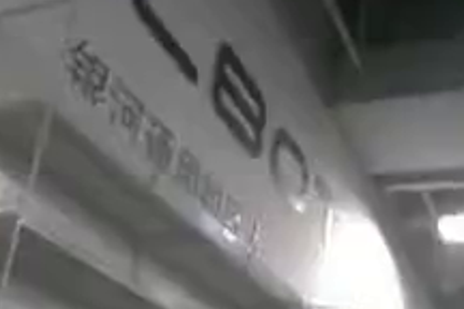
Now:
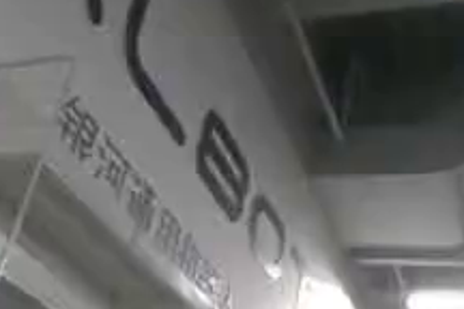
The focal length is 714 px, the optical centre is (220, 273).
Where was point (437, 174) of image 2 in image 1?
[460, 92]
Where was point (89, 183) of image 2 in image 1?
[104, 128]
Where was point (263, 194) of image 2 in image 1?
[281, 126]
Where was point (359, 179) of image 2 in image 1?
[381, 103]
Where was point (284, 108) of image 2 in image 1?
[298, 36]
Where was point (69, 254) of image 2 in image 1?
[90, 200]
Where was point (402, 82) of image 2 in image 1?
out of view
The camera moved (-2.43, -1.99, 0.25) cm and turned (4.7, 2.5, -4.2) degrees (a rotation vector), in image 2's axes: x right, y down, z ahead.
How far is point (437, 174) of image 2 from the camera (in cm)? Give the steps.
Same point in image 1: (460, 92)
Lens distortion: small
With the camera's turn undone = (460, 92) rotated by (-4.7, -2.5, 4.2) degrees = (432, 171)
Disparity in x = 432 - 437 = -5 px, too small to triangulate
Depth by eye ~ 502.5 cm
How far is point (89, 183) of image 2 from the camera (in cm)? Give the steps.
Same point in image 1: (104, 128)
Lens distortion: small
With the camera's turn undone = (104, 128) rotated by (-4.7, -2.5, 4.2) degrees = (82, 178)
Disparity in x = 82 - 89 = -7 px, too small to triangulate
Depth by eye ~ 270.8 cm
